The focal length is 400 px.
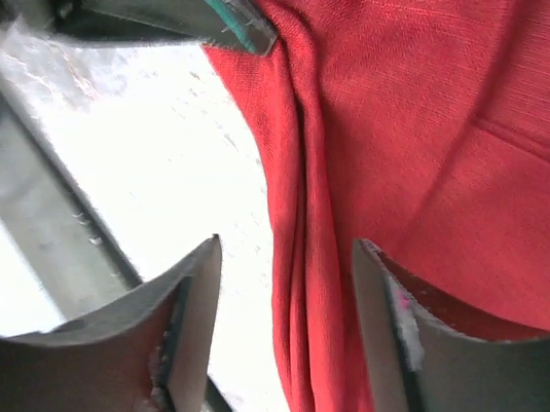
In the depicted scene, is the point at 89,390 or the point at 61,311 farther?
the point at 61,311

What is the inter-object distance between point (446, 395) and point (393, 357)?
30 mm

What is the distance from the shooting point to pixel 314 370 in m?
0.173

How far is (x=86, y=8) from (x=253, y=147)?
0.096 metres

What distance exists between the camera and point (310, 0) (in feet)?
0.492

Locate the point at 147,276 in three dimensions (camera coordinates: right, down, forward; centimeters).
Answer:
(-9.1, 5.1, 29.4)

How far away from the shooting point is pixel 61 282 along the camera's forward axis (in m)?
0.357

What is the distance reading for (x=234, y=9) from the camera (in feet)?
0.455

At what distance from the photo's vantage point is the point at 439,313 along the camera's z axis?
80 millimetres

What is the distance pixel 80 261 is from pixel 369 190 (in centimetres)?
25.7

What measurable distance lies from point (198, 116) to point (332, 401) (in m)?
0.157

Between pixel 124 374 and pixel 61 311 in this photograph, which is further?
pixel 61 311

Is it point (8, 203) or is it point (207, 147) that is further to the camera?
point (8, 203)

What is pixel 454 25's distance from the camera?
0.139 metres

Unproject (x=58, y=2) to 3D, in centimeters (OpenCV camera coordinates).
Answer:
(-7.2, -6.8, 13.3)

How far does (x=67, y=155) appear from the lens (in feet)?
0.984

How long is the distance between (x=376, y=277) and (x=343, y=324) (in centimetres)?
7.4

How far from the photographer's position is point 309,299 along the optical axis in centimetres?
17.0

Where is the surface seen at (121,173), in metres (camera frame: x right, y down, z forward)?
(-0.103, -0.022, 0.273)

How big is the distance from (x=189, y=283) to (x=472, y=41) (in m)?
0.126

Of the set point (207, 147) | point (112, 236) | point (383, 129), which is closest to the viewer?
point (383, 129)

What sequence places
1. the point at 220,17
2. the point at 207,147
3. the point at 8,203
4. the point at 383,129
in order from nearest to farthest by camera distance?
the point at 220,17
the point at 383,129
the point at 207,147
the point at 8,203

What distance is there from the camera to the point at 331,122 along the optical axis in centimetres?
16.8
